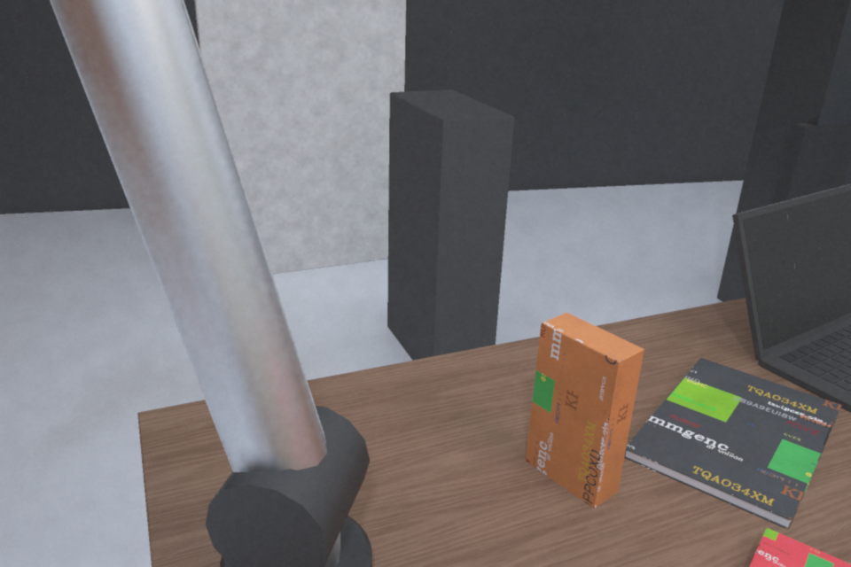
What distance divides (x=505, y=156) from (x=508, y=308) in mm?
933

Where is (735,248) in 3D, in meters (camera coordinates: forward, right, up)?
(2.939, 1.268, 0.143)

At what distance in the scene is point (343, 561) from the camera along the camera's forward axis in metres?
0.577

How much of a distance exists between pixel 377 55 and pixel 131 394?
1623 mm

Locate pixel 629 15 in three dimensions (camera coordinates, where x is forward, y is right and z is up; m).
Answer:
(4.068, 1.157, 1.519)

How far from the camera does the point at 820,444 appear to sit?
30.45 inches

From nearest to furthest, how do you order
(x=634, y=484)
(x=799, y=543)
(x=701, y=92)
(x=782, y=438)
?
(x=799, y=543) → (x=634, y=484) → (x=782, y=438) → (x=701, y=92)

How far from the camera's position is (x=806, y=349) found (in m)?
0.958

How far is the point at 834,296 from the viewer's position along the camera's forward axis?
102.5 cm

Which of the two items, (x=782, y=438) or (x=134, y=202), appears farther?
(x=782, y=438)

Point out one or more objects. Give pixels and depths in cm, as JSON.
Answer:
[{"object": "box", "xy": [582, 407], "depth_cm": 66.6}]

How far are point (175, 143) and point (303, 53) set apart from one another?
100.85 inches

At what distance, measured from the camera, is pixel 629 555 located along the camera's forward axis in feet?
2.094

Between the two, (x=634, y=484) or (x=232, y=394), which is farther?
(x=634, y=484)

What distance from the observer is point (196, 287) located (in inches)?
17.87

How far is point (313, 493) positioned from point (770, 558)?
15.69 inches

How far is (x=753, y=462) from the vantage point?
74.3 centimetres

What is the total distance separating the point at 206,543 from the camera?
2.084 ft
